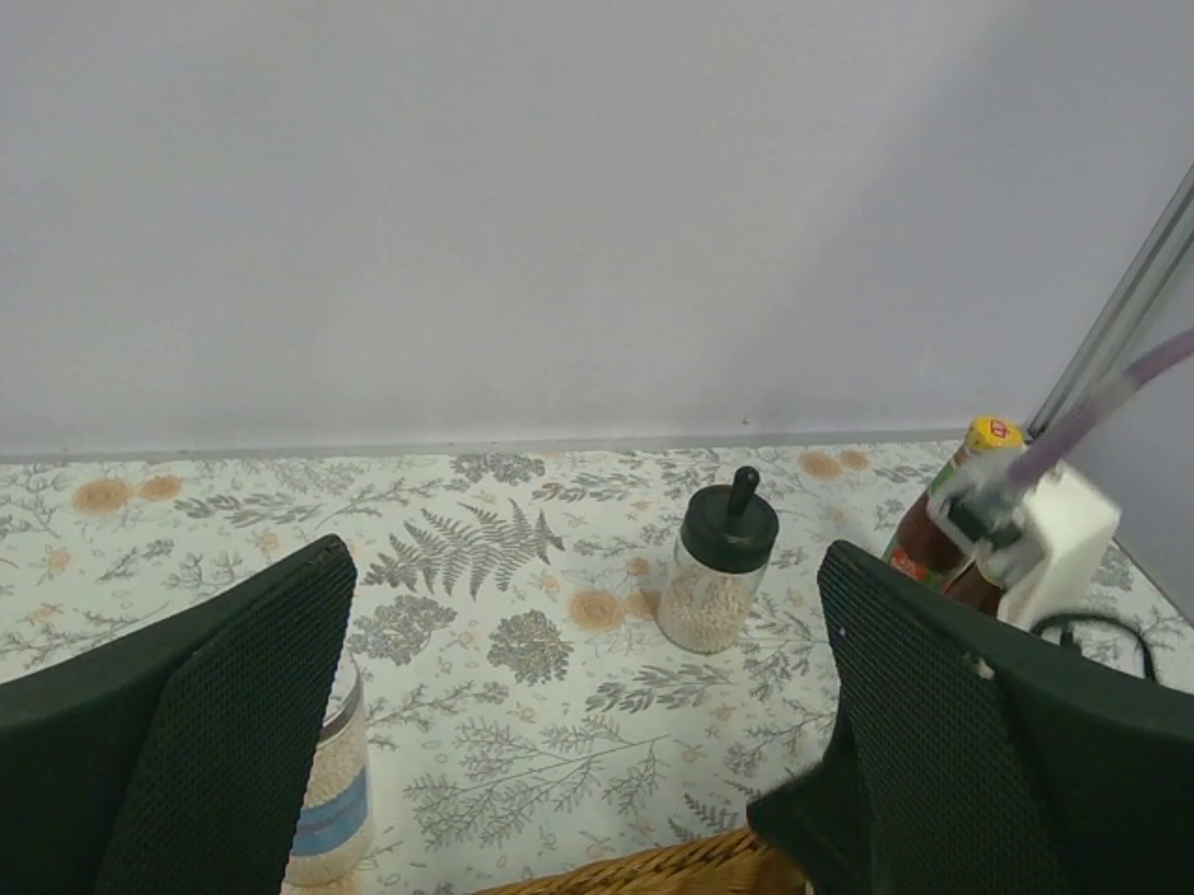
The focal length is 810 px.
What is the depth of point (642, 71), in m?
0.555
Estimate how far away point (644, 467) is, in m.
0.730
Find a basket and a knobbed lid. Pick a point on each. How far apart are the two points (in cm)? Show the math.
Basket: at (747, 862), depth ≈ 41.0 cm
Knobbed lid: at (732, 521), depth ≈ 52.5 cm
Offset in the image plane ≈ 16.7 cm
Depth offset = 52.5 - 41.0 = 11.5 cm
Total distance = √(offset in the image plane² + depth offset²) = √(16.7² + 11.5²) = 20.3 cm
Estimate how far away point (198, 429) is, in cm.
66.7
